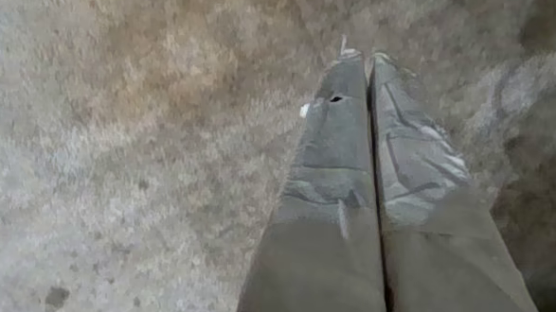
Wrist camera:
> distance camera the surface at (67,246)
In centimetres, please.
Maybe 57.1 cm.
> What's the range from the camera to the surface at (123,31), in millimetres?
Maybe 522 mm.
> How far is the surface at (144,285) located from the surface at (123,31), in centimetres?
Best guess: 22.7 cm.
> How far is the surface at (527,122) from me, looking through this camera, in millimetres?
The camera is 512 mm from the surface at (527,122).
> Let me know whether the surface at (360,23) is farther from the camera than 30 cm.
yes
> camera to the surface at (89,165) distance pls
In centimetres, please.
About 55.2 cm.
